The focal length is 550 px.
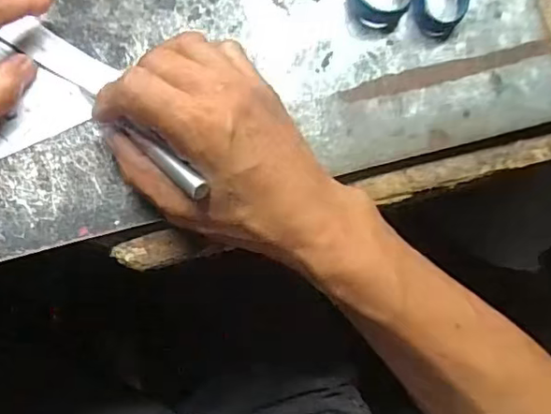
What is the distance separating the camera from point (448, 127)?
0.378 meters

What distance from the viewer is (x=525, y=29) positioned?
408 millimetres

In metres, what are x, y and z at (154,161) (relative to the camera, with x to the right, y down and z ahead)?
(-0.066, -0.023, 0.293)

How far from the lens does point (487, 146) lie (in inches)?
15.43

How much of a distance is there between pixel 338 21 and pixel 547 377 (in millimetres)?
240

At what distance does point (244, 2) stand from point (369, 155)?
123 millimetres

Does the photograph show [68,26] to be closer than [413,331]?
No

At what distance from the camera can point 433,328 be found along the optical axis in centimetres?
29.9

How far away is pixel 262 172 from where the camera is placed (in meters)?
0.281

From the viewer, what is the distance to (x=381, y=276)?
29.6 centimetres

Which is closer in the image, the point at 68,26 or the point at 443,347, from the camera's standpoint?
the point at 443,347

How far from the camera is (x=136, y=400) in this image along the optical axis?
1.661 ft

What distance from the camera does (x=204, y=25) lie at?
363mm

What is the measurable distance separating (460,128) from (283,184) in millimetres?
146

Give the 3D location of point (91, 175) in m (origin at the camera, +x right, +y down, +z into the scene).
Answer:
(-0.110, -0.018, 0.318)

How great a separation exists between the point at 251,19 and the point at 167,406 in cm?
34.5

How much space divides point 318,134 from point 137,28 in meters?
0.129

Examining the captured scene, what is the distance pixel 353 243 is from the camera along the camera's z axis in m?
0.299

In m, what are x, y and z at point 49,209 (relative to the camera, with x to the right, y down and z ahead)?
(-0.132, 0.001, 0.307)

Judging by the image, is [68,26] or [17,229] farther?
[68,26]
